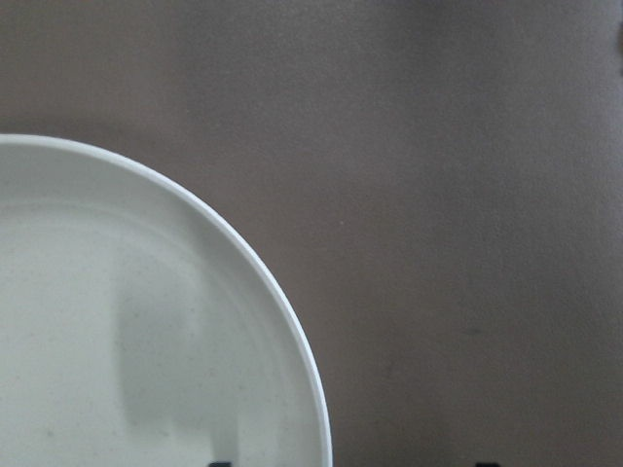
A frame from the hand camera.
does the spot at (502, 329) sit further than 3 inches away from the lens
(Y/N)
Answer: Y
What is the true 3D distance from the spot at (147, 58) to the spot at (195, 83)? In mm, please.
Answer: 20 millimetres
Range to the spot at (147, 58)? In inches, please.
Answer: 6.5 inches
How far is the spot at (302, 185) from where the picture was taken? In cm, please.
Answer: 16.4 centimetres
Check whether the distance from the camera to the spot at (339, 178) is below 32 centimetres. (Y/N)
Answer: Y
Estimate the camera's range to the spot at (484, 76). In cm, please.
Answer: 16.3 centimetres
